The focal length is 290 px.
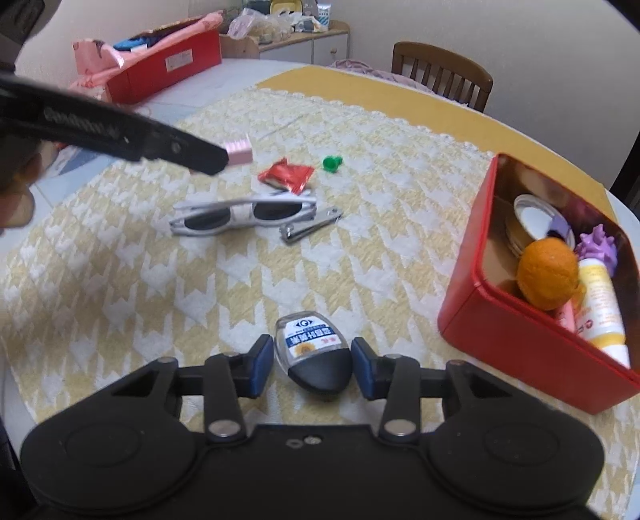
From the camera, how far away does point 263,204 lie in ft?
0.820

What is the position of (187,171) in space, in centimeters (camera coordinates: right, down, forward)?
(-14.2, -11.4, 30.2)

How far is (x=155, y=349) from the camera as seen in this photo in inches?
7.04

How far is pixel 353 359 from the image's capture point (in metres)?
0.134

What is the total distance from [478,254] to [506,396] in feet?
0.350

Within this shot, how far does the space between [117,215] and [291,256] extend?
0.647 ft

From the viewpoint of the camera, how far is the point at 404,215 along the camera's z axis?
25.9 centimetres

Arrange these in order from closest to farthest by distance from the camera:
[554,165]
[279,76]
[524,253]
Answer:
[524,253]
[554,165]
[279,76]

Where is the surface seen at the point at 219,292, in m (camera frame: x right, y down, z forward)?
(-0.068, 0.014, 0.208)

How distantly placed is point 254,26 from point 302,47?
0.723 feet

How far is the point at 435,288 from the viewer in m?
0.213

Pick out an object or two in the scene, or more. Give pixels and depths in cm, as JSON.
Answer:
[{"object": "red tin", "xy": [532, 340], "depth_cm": 13.7}, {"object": "woven cloth", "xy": [160, 288], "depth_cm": 20.8}]

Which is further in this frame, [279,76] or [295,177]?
[279,76]

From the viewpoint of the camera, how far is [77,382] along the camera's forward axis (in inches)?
6.19

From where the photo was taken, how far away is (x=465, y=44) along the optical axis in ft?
2.504

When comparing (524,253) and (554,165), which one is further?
(554,165)

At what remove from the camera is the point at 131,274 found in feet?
0.707

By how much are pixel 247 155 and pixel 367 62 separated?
48.56 inches
